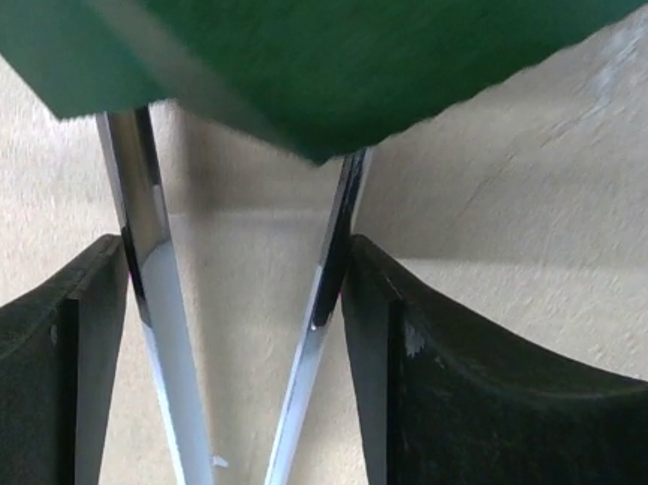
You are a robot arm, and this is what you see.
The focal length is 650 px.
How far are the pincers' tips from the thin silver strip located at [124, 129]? 3.7 centimeters
